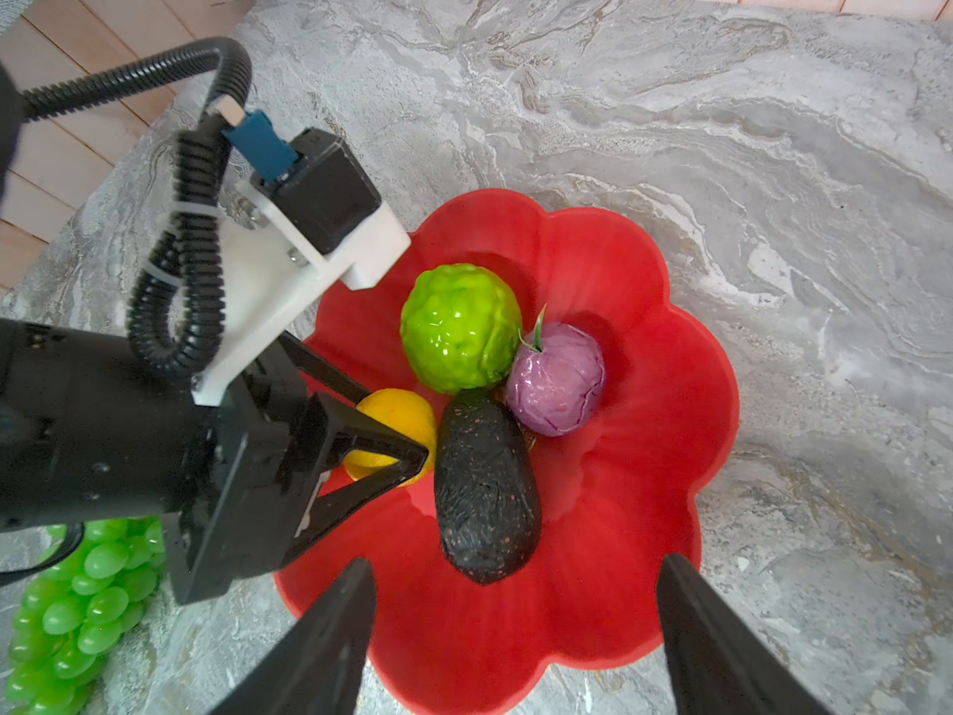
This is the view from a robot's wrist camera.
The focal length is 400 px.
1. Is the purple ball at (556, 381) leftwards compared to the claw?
No.
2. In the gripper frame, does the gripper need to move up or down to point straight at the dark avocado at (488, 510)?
down
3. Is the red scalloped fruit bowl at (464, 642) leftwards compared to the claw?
Yes.
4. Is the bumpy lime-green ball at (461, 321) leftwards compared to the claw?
Yes.
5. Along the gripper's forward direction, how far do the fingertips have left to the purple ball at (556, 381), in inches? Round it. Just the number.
4
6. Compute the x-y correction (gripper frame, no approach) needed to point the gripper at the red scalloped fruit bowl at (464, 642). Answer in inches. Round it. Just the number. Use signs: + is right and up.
[-1, -4]
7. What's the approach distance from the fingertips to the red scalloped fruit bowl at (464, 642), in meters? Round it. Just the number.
0.05
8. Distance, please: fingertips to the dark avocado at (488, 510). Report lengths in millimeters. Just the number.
92
